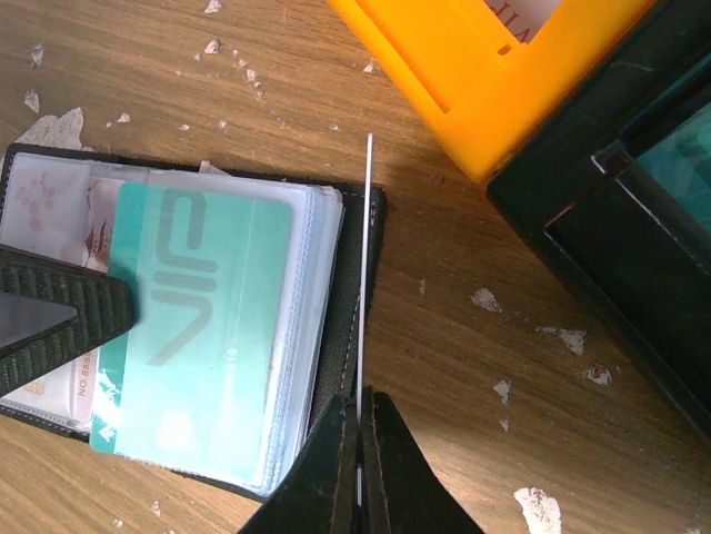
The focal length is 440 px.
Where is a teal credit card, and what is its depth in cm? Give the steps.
Location: (201, 256)
Edges: (172, 468), (206, 193)
Size in pixels = √((206 - 172)² + (468 - 193)²) = 277 px
Real size ≈ 8.7 cm
Distance from the camera = focal length × real size / size in pixels = 440 × 8.7 / 277 = 13.8 cm
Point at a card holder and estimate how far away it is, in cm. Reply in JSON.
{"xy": [339, 339], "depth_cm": 13.5}
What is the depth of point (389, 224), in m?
0.134
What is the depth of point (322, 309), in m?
0.132
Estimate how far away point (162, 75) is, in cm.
15.9
